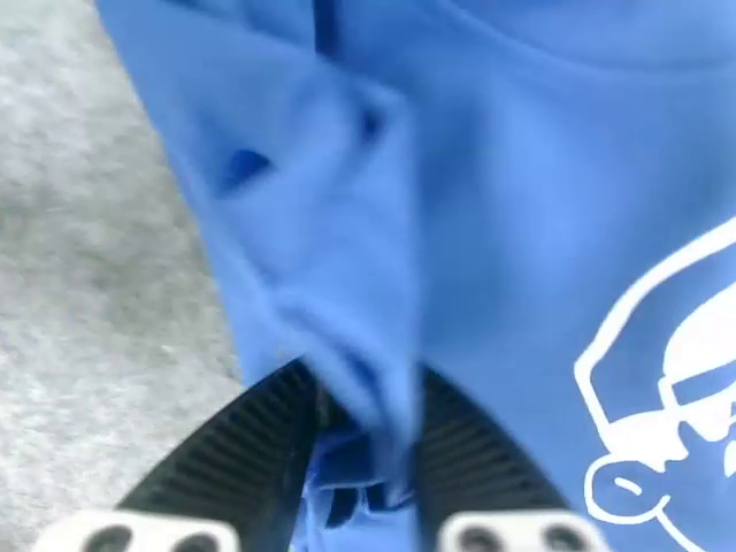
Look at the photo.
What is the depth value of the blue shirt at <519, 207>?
Roughly 121 mm from the viewpoint.
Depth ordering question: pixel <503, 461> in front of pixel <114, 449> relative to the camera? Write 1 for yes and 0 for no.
1
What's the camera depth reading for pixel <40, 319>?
It's 150 mm away.
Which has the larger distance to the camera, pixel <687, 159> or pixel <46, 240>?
My answer is pixel <46, 240>.
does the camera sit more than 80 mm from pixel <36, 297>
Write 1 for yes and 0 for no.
1
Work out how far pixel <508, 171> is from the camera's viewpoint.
118 mm from the camera.
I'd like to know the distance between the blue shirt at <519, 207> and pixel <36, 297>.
Approximately 134 mm.
